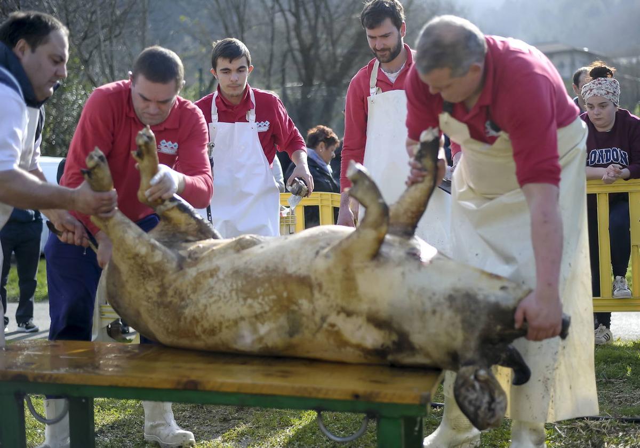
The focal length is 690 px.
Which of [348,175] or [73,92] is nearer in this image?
[348,175]

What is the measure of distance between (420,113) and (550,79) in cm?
57

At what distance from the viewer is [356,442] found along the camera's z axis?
386cm

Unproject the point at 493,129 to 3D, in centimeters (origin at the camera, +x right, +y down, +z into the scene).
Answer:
(70, -38, 281)

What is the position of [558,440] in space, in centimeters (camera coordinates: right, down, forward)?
(128, 116, 372)

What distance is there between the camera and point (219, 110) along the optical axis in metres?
4.94

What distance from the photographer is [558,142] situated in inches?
114

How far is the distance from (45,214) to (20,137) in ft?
2.36

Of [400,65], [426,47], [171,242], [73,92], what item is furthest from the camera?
[73,92]

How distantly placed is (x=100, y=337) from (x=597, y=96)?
14.8ft

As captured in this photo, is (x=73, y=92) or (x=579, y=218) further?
(x=73, y=92)

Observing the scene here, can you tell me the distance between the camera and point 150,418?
12.8 feet

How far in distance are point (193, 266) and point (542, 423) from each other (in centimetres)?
169

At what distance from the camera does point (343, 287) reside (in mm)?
2777

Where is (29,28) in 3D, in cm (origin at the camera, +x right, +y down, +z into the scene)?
(-133, -89, 317)

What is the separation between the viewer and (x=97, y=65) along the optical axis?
48.8 feet

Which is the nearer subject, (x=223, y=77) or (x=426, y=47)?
(x=426, y=47)

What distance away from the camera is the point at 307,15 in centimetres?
1731

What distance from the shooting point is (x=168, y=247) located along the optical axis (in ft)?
10.9

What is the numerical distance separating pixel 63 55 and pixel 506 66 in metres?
2.02

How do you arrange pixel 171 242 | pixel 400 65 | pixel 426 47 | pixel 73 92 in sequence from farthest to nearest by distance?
pixel 73 92 → pixel 400 65 → pixel 171 242 → pixel 426 47

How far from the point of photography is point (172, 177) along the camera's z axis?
3.32 metres

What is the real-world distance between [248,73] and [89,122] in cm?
170
